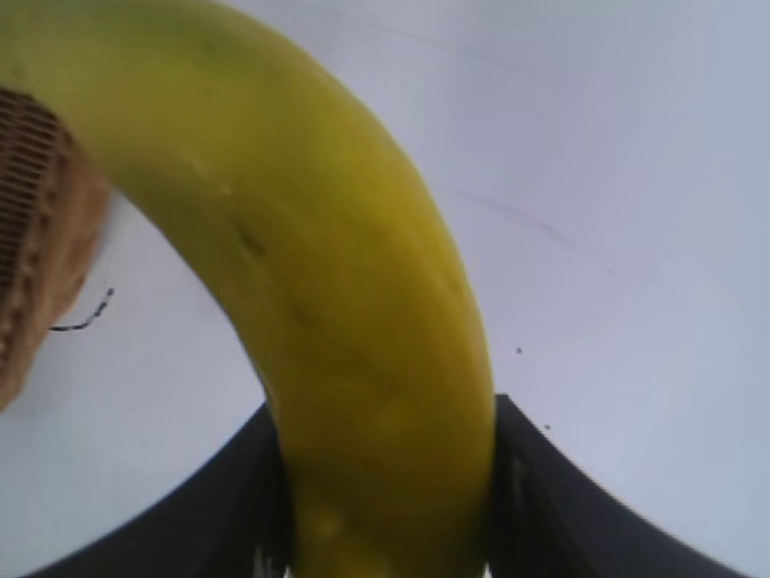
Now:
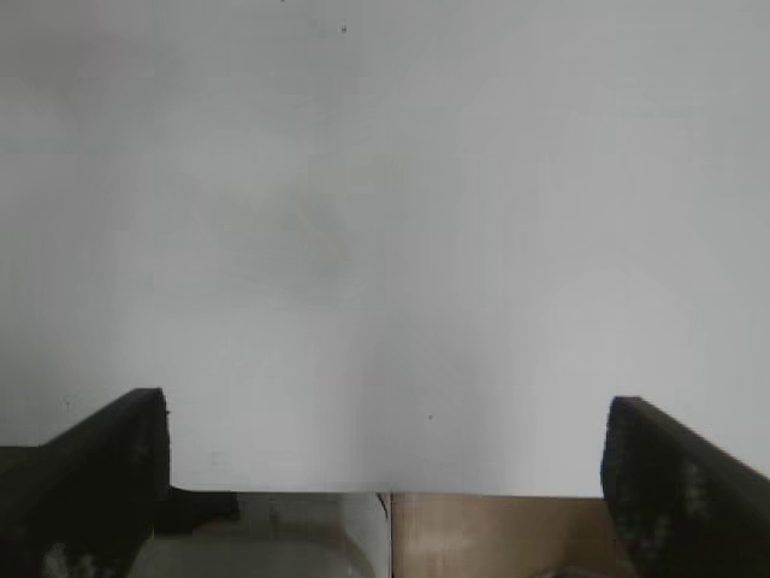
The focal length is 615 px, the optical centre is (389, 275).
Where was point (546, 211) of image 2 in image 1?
out of view
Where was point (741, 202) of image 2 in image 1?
out of view
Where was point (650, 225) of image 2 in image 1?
out of view
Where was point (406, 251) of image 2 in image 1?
out of view
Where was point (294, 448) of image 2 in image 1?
out of view
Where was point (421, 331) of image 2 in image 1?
out of view
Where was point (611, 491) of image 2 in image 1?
on the gripper
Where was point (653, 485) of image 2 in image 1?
on the gripper
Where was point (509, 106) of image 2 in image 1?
out of view
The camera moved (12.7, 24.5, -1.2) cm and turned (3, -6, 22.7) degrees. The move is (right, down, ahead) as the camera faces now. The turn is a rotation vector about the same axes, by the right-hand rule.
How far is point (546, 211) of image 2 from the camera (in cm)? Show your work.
Same point in image 1: out of view, so can't triangulate
Depth ≈ 33.1 cm
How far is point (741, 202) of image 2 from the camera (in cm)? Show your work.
Same point in image 1: out of view, so can't triangulate
Depth ≈ 32.6 cm
